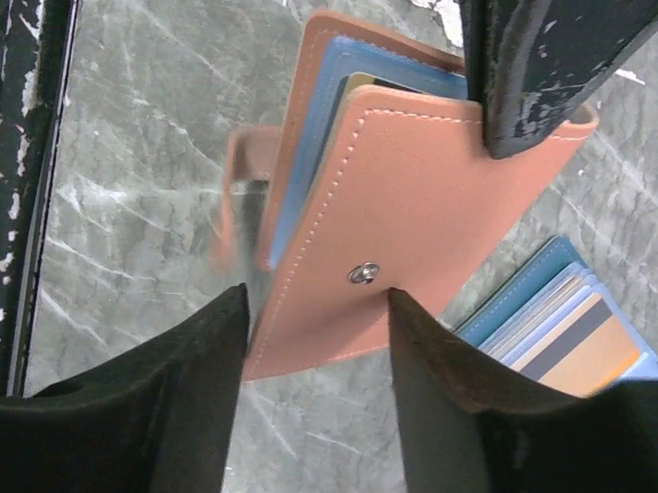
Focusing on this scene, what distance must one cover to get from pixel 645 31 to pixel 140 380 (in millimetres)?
107

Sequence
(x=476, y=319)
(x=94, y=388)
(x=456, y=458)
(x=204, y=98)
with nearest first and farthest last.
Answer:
(x=456, y=458), (x=94, y=388), (x=204, y=98), (x=476, y=319)

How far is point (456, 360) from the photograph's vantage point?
89mm

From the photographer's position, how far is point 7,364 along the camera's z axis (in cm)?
19.3

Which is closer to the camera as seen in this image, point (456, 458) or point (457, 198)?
point (456, 458)

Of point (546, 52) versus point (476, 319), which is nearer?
point (546, 52)

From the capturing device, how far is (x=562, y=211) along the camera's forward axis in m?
0.219

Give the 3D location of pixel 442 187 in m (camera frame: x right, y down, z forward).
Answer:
(0.026, -0.014, 0.112)

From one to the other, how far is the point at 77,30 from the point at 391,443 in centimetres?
21.8

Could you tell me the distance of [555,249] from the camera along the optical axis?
0.221 m

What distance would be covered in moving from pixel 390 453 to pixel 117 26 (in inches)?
8.57

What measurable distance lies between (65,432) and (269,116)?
0.150m

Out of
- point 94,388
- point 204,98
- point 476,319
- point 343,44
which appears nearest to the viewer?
point 94,388

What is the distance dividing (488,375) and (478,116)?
5.2 centimetres

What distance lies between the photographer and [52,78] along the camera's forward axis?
0.538ft

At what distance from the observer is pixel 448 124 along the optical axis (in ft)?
0.324

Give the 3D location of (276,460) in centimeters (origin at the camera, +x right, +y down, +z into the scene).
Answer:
(-2.4, 10.0, 23.3)

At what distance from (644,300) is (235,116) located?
21.6 centimetres

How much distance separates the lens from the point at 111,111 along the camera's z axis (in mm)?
171

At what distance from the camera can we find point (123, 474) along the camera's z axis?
5.8 cm

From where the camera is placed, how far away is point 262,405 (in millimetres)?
221

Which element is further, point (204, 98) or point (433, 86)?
point (204, 98)

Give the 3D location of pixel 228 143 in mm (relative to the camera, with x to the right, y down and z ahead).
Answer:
(-37, -38, 182)
